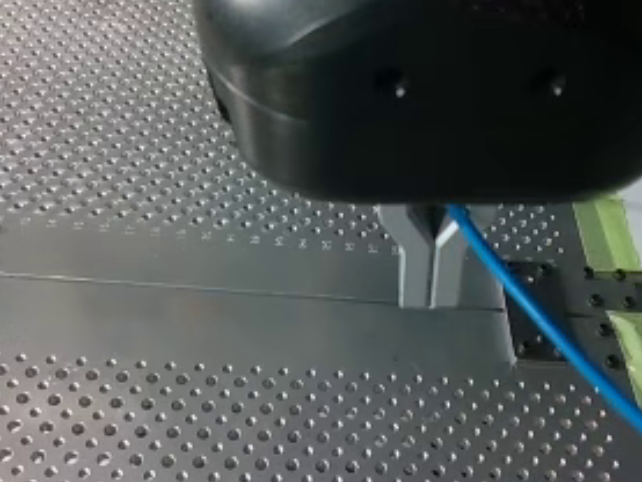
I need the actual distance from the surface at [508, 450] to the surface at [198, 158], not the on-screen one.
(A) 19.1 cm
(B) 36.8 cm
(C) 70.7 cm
(B) 36.8 cm
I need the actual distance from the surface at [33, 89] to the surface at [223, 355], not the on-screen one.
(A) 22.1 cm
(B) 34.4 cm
(B) 34.4 cm
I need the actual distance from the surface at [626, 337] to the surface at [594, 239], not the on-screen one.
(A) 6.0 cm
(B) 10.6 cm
(B) 10.6 cm
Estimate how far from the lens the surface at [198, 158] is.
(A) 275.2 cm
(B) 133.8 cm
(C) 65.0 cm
(C) 65.0 cm
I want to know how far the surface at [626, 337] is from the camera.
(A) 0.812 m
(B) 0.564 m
(B) 0.564 m
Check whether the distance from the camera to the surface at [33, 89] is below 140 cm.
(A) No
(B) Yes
(B) Yes
